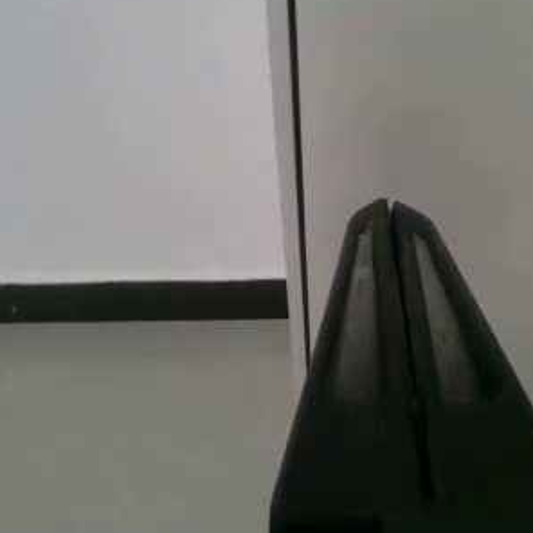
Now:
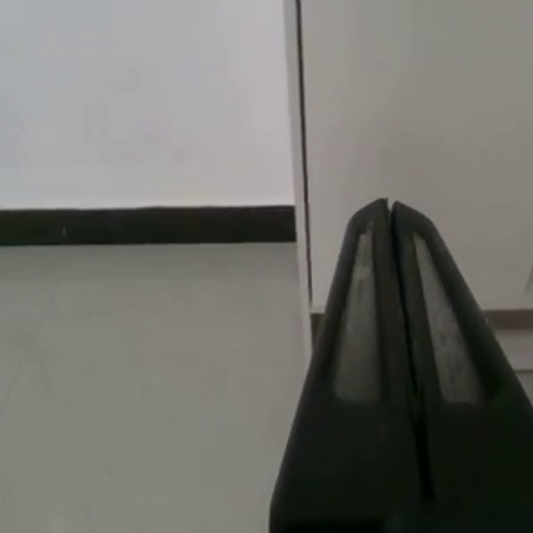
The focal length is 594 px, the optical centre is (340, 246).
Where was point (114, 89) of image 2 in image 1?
[60, 147]
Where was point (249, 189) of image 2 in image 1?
[234, 261]
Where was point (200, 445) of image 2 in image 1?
out of view
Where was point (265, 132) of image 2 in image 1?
[253, 197]
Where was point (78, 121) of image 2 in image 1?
[19, 184]
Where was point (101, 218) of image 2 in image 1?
[56, 294]
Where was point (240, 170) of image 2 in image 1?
[223, 239]
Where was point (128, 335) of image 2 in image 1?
[82, 449]
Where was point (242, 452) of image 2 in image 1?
out of view
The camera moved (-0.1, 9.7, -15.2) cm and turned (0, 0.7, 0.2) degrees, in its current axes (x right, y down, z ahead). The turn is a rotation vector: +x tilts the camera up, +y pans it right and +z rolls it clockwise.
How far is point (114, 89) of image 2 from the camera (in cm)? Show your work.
Match in image 1: (60, 147)
Lens distortion: small
Without the rotation = (60, 147) rotated by (0, -0.7, -0.2) degrees = (51, 147)
Shift in x = 51 - 114 = -63 px
Pixels from centre = 51 - 340 = -289 px
Depth = (focal length * move right - pixels from centre * move ahead) / shift = (594 * (-0.1) - (-289) * (-15.2)) / (-63) = (-59.4 - 4392.8) / (-63) = -4452.2 / (-63) = 70.7 cm
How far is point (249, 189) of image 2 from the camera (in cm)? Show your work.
Match in image 1: (234, 261)
Lens distortion: small
Without the rotation = (234, 261) rotated by (0, -0.7, -0.2) degrees = (227, 261)
Shift in y = 261 - 189 = 72 px
Pixels from centre = 261 - 246 = 15 px
Depth = (focal length * move down - pixels from centre * move ahead) / shift = (594 * 9.7 - 15 * (-15.2)) / 72 = (5761.8 - (-228)) / 72 = 5989.8 / 72 = 83.2 cm
